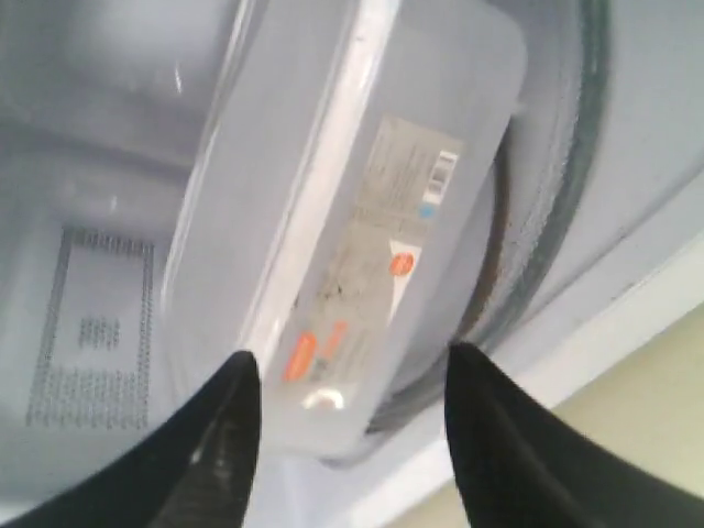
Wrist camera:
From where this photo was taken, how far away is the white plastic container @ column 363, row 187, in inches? 6
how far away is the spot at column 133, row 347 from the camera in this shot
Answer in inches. 12
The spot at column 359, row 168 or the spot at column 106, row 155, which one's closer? spot at column 359, row 168
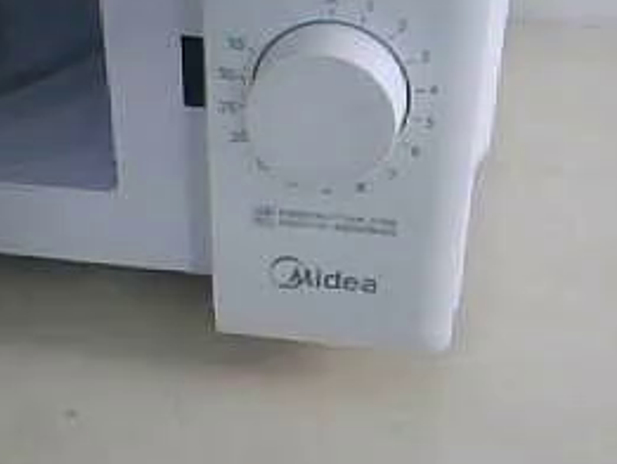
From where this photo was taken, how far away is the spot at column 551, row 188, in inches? 20
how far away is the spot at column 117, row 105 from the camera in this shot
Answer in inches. 15
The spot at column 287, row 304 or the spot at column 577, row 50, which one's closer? spot at column 287, row 304
